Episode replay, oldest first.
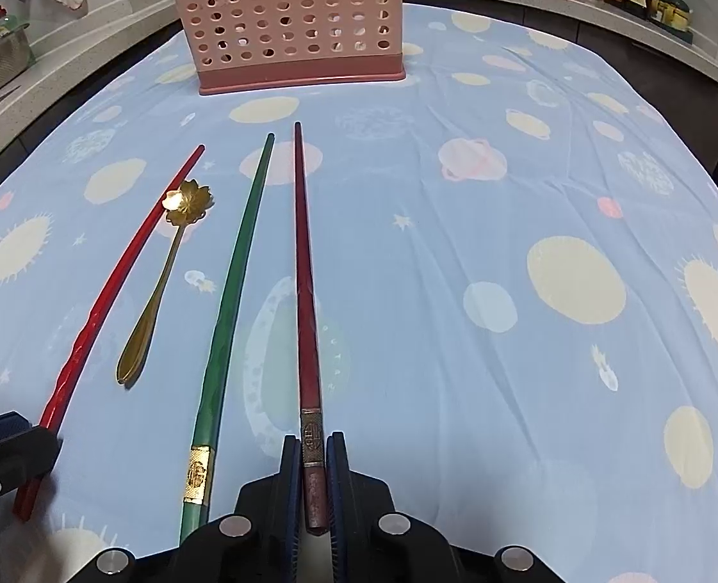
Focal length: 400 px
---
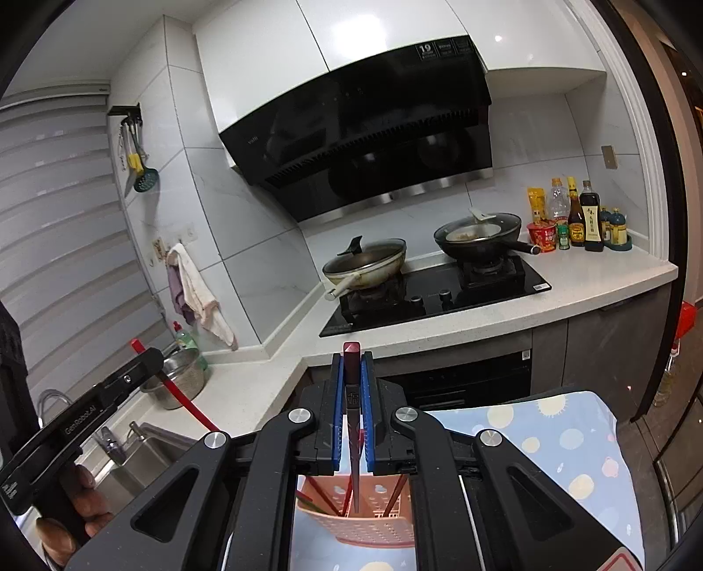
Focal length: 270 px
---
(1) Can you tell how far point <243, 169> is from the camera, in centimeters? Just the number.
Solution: 85.9
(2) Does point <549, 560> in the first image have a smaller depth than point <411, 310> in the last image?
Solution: yes
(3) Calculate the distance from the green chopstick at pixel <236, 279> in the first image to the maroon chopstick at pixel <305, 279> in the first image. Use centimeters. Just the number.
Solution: 3.0
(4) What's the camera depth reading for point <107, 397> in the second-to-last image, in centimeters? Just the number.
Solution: 13.0
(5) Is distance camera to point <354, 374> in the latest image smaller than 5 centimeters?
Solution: no
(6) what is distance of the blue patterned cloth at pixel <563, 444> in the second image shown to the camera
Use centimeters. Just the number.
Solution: 30.5
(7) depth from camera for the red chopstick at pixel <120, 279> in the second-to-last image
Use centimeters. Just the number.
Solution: 16.9
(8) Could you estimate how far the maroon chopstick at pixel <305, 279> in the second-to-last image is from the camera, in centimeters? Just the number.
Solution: 16.3
